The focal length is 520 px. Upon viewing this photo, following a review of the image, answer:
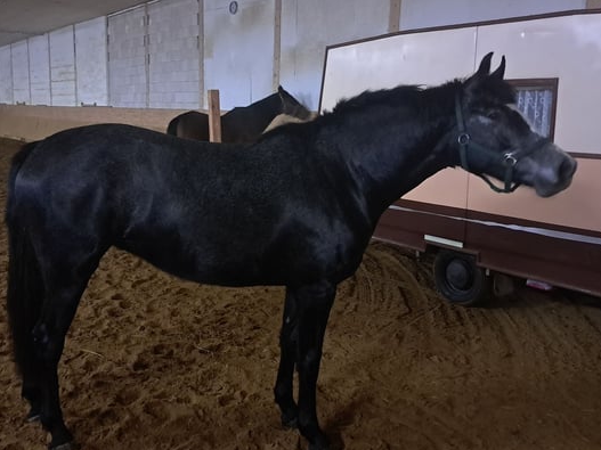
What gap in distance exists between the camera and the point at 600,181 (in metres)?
3.66

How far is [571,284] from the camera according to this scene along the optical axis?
388 cm

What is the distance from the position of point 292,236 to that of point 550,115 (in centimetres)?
246

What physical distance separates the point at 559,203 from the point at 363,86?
213cm

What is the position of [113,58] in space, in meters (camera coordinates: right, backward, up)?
(-5.20, -14.07, 4.62)

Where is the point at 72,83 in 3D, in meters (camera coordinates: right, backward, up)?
(-7.43, -16.42, 4.60)

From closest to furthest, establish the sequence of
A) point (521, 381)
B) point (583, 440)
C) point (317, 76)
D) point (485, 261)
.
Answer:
point (583, 440) < point (521, 381) < point (485, 261) < point (317, 76)

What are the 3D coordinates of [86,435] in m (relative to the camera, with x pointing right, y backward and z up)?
(-1.12, -2.67, -1.10)

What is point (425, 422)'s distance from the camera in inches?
117

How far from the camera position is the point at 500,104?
2.38 m

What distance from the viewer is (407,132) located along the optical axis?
2519 mm

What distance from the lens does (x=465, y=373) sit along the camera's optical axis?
3.57m

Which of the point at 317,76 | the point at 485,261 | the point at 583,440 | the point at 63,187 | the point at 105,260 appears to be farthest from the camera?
the point at 317,76

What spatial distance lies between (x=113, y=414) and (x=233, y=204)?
1.43 m

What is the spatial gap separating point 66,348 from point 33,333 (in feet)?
3.94

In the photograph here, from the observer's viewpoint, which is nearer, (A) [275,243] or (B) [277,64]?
(A) [275,243]

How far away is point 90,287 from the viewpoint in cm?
482

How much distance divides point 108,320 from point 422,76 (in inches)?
131

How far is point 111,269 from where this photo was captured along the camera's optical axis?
17.8 feet

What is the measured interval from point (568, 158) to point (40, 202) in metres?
2.41

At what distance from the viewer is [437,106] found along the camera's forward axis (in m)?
2.48

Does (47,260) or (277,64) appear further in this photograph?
(277,64)
